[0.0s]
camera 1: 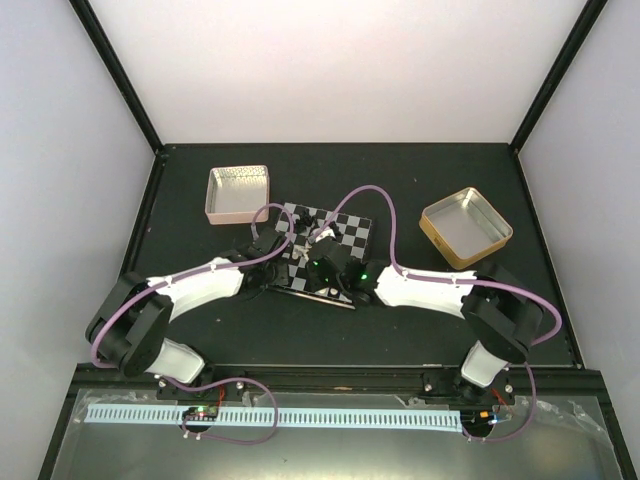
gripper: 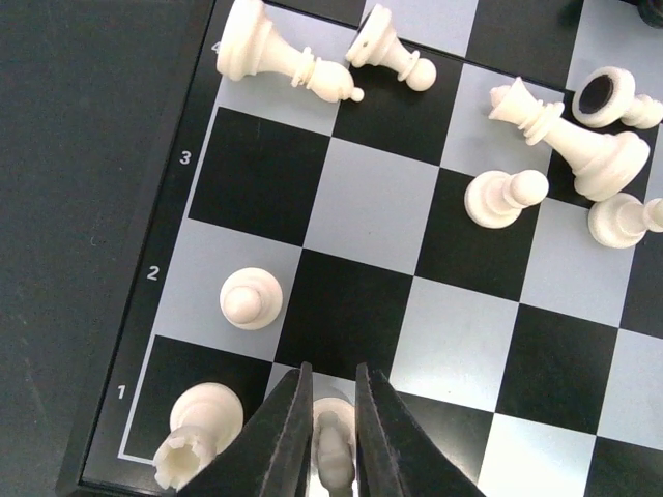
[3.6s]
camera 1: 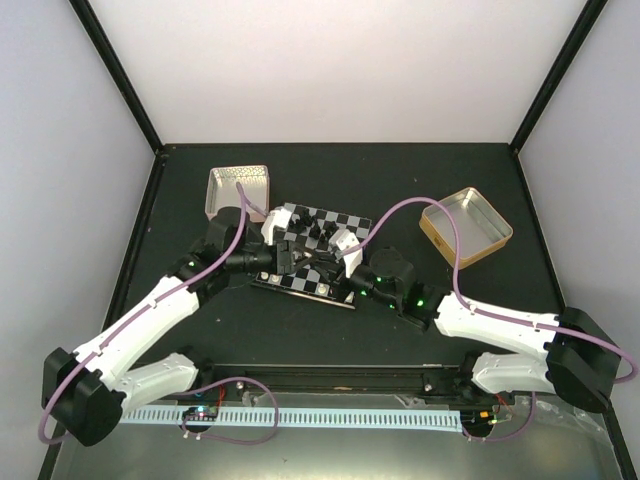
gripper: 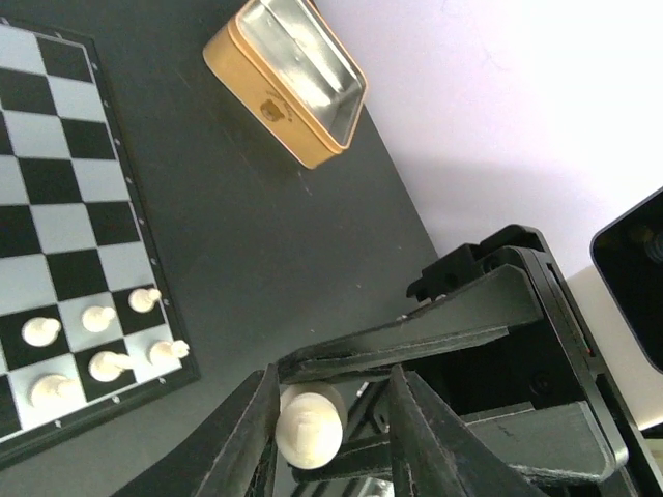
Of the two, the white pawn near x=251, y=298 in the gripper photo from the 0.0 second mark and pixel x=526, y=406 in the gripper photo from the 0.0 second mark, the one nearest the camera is the white pawn near x=251, y=298 in the gripper photo from the 0.0 second mark.
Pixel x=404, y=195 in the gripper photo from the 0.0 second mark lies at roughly 11 cm from the camera.
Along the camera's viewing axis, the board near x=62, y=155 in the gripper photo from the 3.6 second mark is 27 cm out.
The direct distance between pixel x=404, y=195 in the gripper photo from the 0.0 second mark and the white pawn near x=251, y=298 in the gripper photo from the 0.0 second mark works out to 5 cm.
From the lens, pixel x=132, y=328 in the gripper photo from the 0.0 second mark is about 10 cm away.
